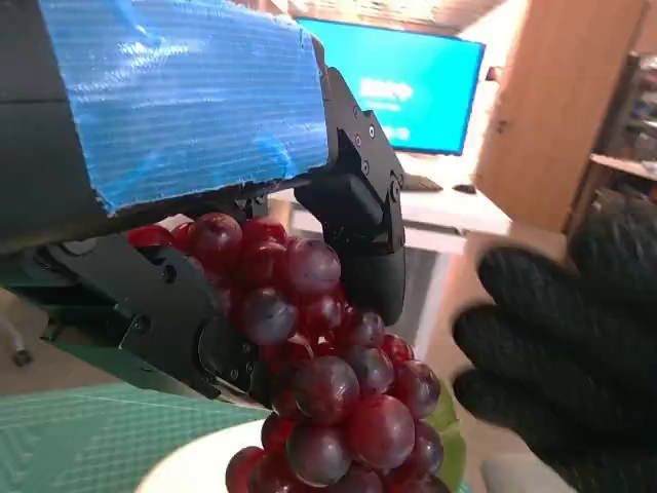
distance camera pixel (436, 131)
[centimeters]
129.0 centimeters.
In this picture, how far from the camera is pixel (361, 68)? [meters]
1.194 meters.
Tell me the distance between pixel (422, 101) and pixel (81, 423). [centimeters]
119.0 centimeters.
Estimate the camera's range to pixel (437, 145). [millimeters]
1311 millimeters.
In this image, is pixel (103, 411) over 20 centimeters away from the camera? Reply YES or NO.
YES.
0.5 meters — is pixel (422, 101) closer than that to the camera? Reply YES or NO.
NO.
